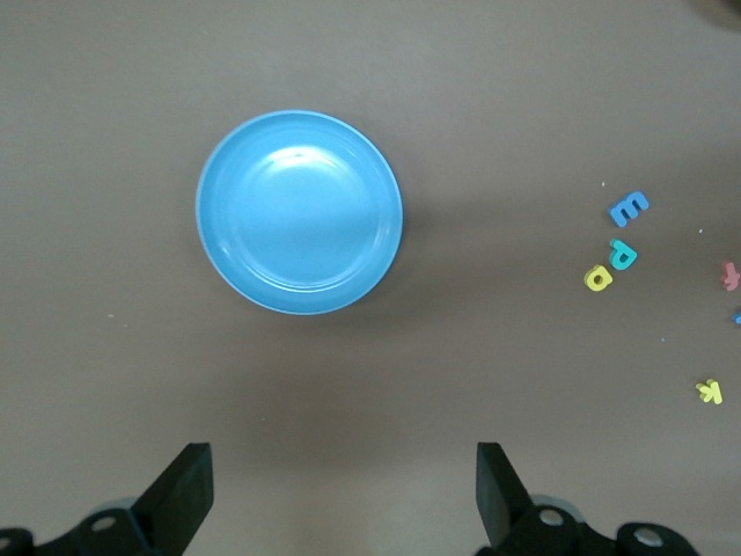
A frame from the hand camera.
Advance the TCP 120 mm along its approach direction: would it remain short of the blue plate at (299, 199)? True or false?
true

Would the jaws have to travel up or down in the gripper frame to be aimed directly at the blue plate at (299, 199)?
up

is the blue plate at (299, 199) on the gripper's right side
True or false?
false

